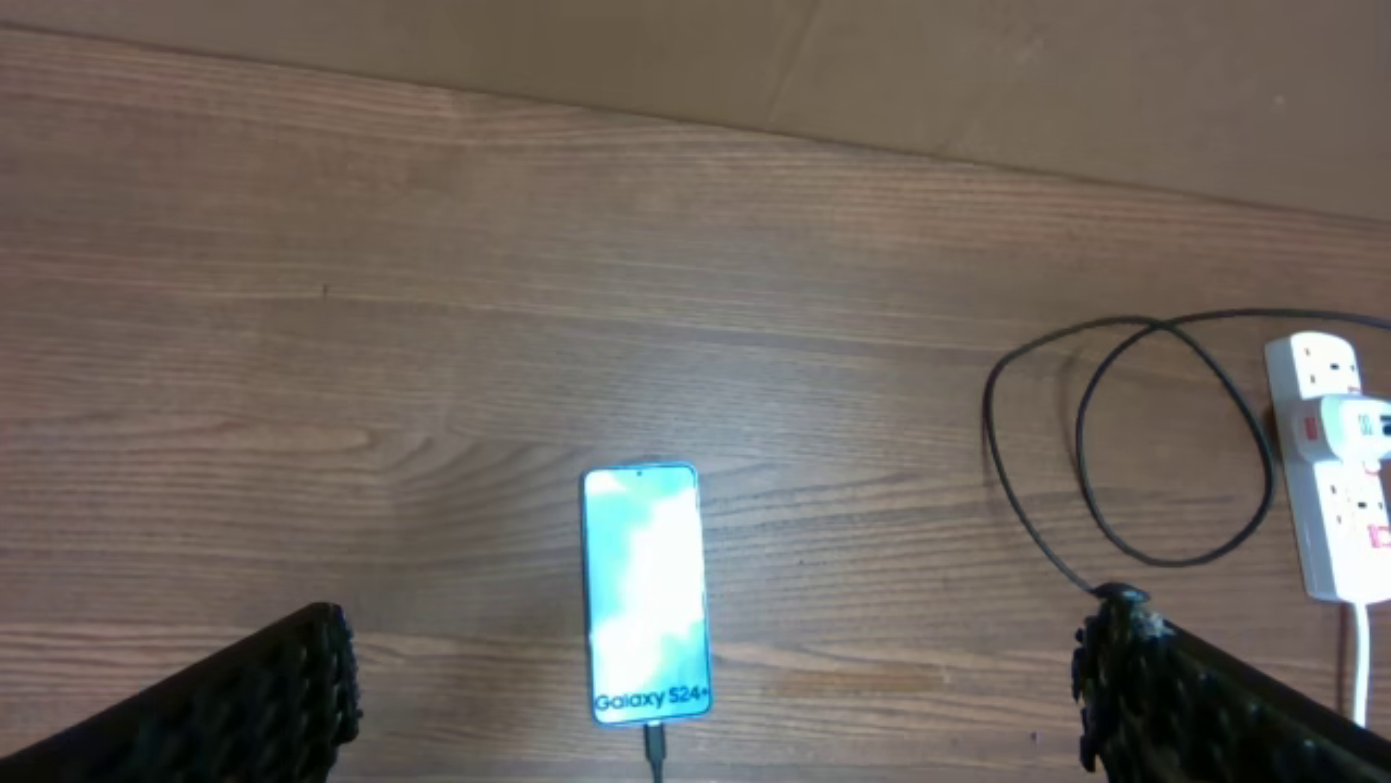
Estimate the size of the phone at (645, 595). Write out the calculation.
Physical size ≈ 15.8 cm
Edges: (636, 467), (654, 721)
Size in pixels = sqrt((654 - 636)^2 + (721 - 467)^2) = 255 px
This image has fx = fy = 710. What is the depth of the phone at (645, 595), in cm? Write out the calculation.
Distance from the camera = focal length * physical size / size in pixels = 710 * 15.8 / 255 = 44.0 cm
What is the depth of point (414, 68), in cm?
50.0
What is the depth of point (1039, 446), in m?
0.531
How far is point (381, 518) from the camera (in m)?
0.443
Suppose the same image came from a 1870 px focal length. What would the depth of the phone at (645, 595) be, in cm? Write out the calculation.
Distance from the camera = focal length * physical size / size in pixels = 1870 * 15.8 / 255 = 115.9 cm
